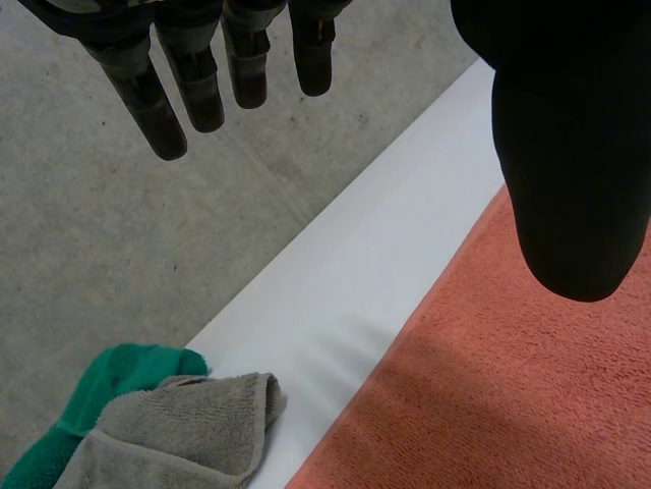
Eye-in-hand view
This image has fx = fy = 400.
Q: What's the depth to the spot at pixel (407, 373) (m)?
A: 0.273 m
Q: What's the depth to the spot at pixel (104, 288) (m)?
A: 0.576 m
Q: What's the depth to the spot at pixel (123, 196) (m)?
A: 0.578 m
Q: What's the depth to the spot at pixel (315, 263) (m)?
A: 0.531 m
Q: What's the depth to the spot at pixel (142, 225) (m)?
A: 0.593 m
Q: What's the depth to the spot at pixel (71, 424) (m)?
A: 0.359 m
